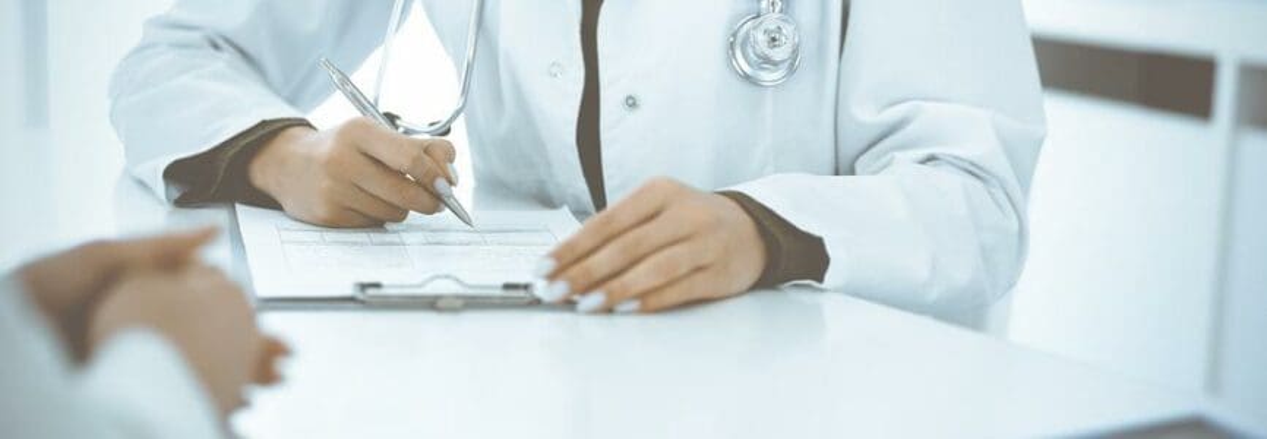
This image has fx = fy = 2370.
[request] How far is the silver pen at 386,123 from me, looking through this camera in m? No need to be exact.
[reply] 1.7 m.
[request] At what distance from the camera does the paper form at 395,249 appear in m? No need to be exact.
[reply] 1.5 m.
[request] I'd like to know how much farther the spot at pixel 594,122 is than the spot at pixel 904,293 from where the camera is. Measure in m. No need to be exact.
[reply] 0.2 m.
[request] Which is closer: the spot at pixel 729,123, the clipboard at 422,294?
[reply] The clipboard at 422,294.
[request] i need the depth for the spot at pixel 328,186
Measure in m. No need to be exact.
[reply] 1.6 m.
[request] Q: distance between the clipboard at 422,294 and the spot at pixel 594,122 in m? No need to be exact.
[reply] 0.4 m.
